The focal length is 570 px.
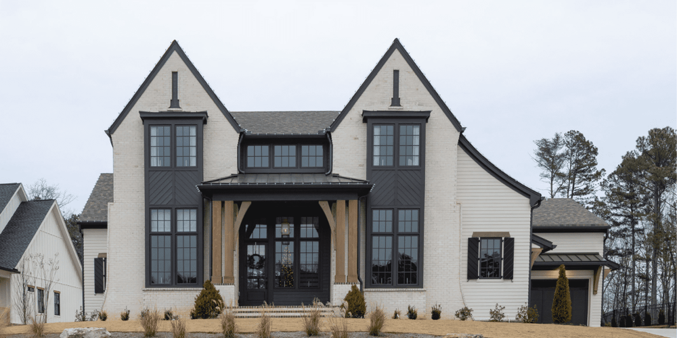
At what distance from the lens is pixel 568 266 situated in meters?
23.0

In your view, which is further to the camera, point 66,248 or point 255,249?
point 66,248

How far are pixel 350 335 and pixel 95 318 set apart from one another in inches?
446

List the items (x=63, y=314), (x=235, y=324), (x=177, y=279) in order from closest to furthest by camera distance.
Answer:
1. (x=235, y=324)
2. (x=177, y=279)
3. (x=63, y=314)

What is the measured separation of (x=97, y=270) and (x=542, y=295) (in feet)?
57.7

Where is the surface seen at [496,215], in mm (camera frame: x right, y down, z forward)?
(5539, 1649, 19859)

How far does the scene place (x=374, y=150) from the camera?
19266mm

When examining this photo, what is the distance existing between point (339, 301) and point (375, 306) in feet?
4.48

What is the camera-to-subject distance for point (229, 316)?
42.4ft

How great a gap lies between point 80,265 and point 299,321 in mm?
19061

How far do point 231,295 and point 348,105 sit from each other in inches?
291

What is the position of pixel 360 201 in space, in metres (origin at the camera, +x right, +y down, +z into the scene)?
(0.75, 1.12, 19.33)

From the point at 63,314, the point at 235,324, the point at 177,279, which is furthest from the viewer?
the point at 63,314

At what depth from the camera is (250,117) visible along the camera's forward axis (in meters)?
22.5

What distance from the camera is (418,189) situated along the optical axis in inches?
754

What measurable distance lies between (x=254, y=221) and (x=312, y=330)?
7.50m

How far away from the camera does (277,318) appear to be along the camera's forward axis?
53.9 feet

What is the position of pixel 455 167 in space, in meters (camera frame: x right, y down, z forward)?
(4.06, -0.06, 19.61)

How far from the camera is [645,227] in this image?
3981cm

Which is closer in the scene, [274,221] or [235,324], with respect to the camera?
[235,324]

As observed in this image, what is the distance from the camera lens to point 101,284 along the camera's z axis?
20938 mm

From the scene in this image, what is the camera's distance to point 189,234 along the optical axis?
19.0m
